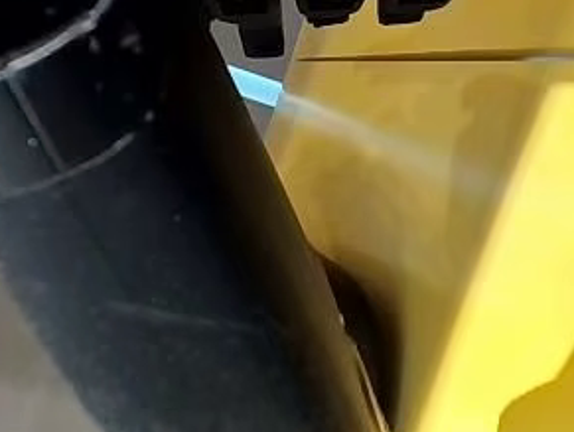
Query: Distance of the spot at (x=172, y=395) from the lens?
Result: ~7.7 centimeters.
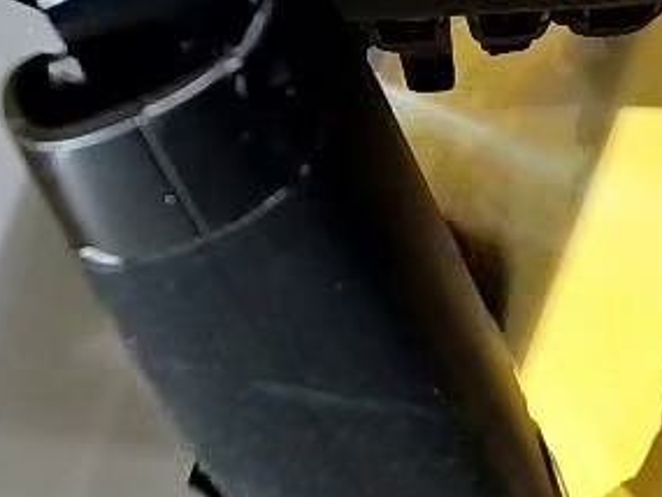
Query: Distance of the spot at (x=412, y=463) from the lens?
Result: ~7.3 centimeters.
